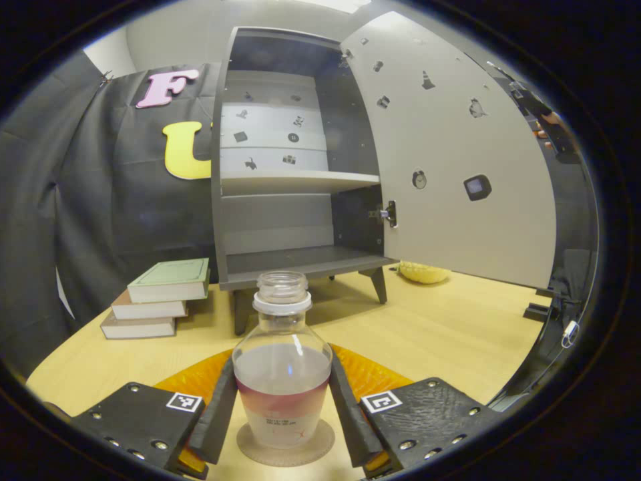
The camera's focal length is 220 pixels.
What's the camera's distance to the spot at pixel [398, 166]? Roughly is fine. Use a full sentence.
The distance between the lens and the spot at pixel [398, 166] is 415 mm.
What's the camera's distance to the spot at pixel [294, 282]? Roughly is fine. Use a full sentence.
The distance between the lens and the spot at pixel [294, 282] is 110 mm.
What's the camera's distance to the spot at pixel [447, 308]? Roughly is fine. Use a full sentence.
The distance between the lens and the spot at pixel [447, 308] is 459 mm.
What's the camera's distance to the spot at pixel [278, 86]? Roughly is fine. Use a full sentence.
The distance between the lens and the spot at pixel [278, 86] is 627 mm.
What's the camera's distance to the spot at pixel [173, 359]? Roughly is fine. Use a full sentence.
The distance between the lens and the spot at pixel [173, 359] is 258 mm.
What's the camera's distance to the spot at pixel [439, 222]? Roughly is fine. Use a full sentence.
The distance between the lens and the spot at pixel [439, 222] is 349 mm.
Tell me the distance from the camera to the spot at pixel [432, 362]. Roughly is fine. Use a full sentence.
Measured from the camera, the spot at pixel [432, 362] is 273 mm away.
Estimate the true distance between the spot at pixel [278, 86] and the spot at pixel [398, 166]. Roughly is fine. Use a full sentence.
distance from the spot at pixel [278, 86] to the spot at pixel [398, 166] is roughly 640 mm
